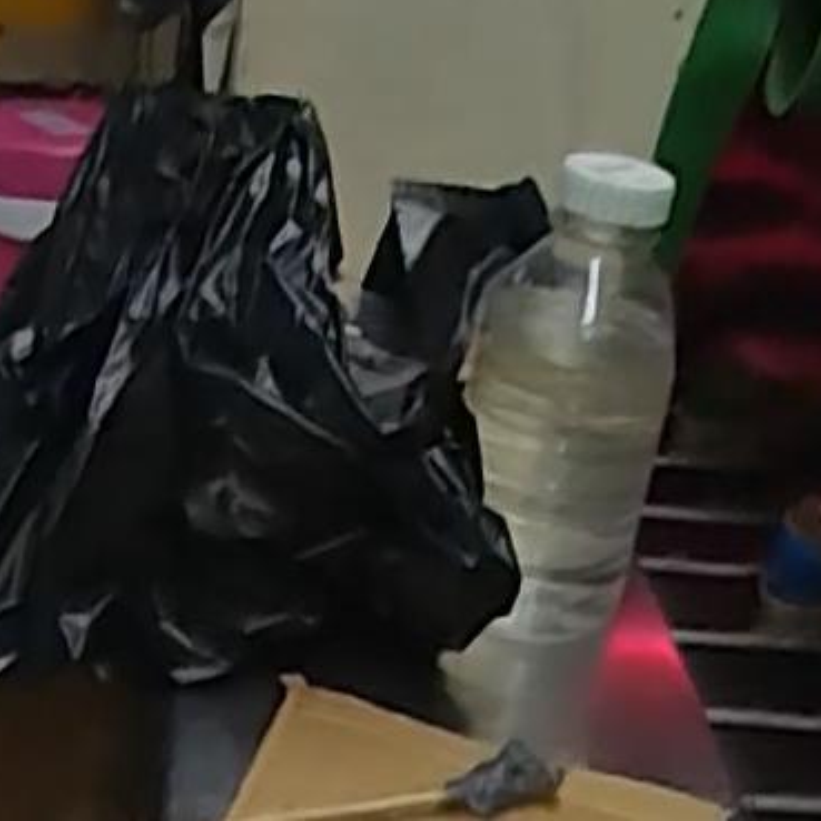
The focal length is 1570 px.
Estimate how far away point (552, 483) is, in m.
0.675
